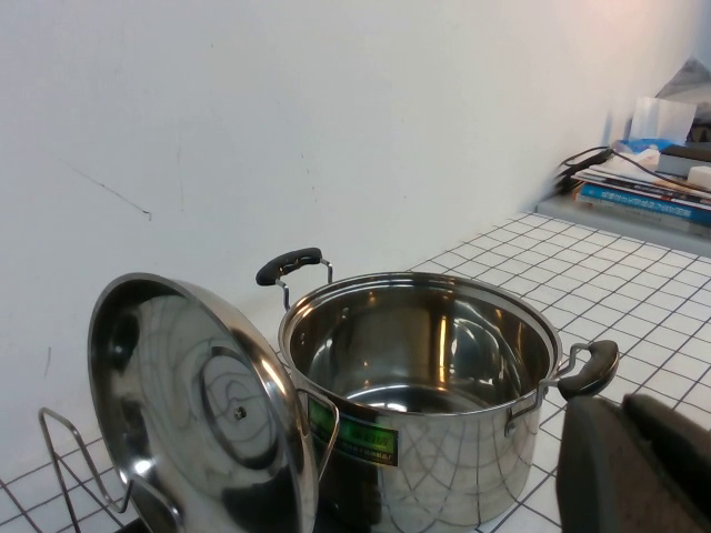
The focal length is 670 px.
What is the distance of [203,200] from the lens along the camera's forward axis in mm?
630

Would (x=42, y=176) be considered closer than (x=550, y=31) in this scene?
Yes

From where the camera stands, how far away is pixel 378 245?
2.794 feet

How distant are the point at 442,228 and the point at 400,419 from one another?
54.1 centimetres

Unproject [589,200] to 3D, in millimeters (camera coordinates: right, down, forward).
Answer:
(383, -121, 1086)

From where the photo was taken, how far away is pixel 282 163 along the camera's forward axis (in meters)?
0.686

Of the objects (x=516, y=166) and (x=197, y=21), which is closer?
(x=197, y=21)

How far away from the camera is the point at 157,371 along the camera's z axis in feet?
1.505

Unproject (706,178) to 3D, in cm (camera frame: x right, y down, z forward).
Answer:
(52.9, -14.5, 101.0)

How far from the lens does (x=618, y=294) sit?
824 millimetres

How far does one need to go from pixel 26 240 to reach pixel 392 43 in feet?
1.431

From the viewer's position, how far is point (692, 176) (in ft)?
3.380

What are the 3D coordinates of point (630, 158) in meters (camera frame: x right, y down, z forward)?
(0.476, -0.200, 1.154)

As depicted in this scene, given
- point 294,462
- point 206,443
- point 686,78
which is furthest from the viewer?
point 686,78

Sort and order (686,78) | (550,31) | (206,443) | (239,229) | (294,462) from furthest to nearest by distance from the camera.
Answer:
(686,78), (550,31), (239,229), (206,443), (294,462)

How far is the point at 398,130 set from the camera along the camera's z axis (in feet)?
2.627

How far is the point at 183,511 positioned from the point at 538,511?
0.264 meters

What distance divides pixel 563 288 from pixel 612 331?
0.105 metres

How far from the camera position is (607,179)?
107.4 cm

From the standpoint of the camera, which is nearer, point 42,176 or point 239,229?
point 42,176

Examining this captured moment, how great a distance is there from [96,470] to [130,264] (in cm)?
17.7

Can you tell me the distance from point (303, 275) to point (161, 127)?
0.834 ft

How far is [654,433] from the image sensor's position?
95 mm
